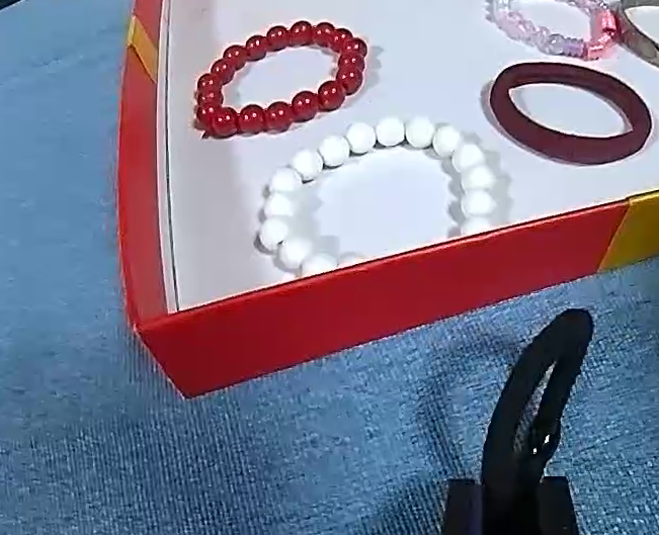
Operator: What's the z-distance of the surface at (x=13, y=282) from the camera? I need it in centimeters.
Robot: about 18.7cm
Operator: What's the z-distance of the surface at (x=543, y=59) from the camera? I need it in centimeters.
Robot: about 21.2cm
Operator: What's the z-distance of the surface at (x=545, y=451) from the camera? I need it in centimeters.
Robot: about 12.1cm
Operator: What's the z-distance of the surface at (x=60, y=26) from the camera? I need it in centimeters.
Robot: about 30.9cm
